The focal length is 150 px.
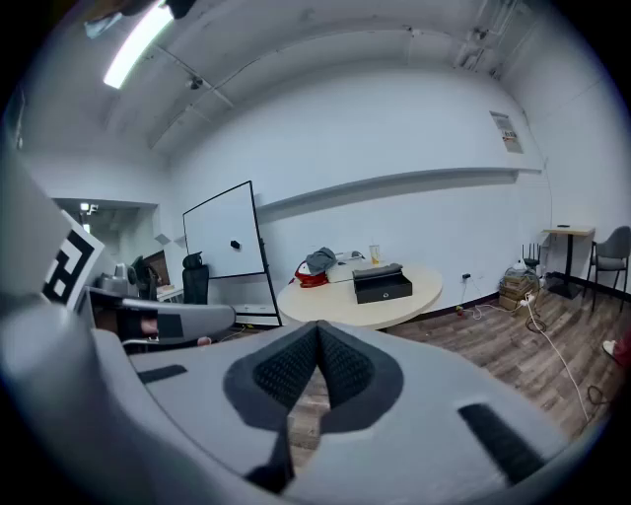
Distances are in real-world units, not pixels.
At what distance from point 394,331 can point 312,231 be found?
4.180 feet

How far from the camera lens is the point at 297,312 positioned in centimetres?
61.3

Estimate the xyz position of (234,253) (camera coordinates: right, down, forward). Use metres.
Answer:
(-0.831, 0.054, 1.401)

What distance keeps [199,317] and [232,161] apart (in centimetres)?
202.3

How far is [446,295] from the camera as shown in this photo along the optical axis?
1196 mm

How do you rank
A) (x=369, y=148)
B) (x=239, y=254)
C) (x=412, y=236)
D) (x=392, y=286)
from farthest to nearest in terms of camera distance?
(x=239, y=254) > (x=412, y=236) > (x=369, y=148) > (x=392, y=286)

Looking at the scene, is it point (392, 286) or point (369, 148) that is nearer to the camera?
point (392, 286)

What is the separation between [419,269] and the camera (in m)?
0.803

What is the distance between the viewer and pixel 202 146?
1.645 m

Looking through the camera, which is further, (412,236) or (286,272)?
(286,272)

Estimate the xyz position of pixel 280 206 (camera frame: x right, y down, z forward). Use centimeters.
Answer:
(-38.0, -45.3, 154.0)

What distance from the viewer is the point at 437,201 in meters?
1.157

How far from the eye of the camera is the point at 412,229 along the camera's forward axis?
1.245 metres

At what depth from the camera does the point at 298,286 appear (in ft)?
3.286

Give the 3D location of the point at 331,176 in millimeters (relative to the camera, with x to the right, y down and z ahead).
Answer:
(142, -650, 1247)

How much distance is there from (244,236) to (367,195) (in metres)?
1.242

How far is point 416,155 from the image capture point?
103.8 centimetres

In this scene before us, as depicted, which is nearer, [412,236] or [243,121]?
[412,236]

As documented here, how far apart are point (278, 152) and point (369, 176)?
0.941 meters

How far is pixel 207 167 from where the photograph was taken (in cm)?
162.8

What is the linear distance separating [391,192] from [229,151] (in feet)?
6.401

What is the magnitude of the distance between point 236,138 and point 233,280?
1.834 meters

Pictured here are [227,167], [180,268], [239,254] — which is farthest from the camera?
[180,268]
